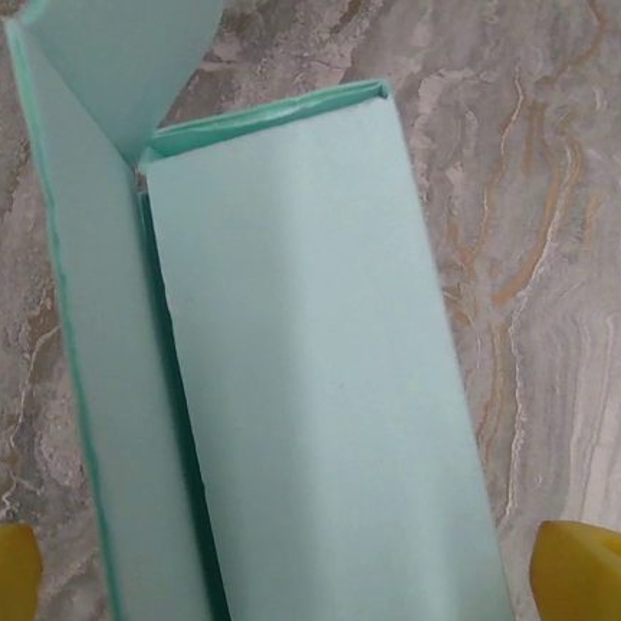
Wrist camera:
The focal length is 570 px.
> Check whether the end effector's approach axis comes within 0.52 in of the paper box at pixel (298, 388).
nope
